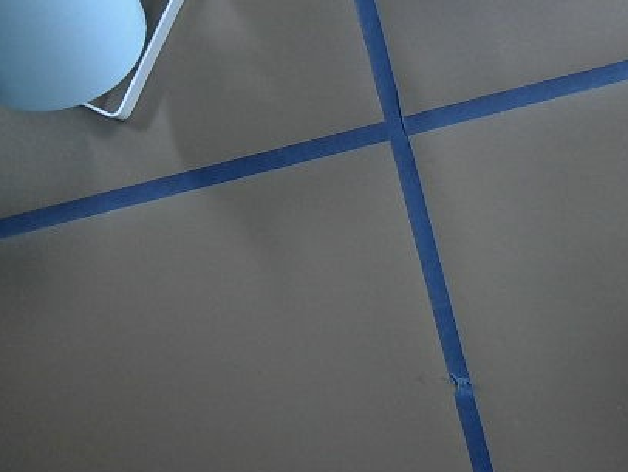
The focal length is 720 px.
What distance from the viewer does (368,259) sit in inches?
15.77

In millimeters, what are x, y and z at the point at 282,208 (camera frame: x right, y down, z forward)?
(-17, -16, 403)

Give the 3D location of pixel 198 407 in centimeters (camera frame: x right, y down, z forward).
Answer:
(-6.4, 9.5, 41.0)

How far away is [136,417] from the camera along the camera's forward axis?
412mm

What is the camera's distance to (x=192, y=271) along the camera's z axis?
408 mm

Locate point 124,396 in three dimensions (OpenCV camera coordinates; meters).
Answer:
(-0.105, 0.089, 0.413)

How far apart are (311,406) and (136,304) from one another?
0.370ft

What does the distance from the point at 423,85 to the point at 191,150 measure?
0.135 metres

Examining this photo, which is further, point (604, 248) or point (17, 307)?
point (17, 307)

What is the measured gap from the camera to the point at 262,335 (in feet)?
1.332

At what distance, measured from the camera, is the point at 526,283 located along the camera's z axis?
15.54 inches

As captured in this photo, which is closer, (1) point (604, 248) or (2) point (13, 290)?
(1) point (604, 248)

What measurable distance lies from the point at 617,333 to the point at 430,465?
128 millimetres

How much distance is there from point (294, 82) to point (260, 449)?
205mm

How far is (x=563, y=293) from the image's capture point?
1.290 ft

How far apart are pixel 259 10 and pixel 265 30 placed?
0.012 metres

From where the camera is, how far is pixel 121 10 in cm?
30.0

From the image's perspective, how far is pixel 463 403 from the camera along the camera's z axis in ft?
1.308

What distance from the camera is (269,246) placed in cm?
40.4

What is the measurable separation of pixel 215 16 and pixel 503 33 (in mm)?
161
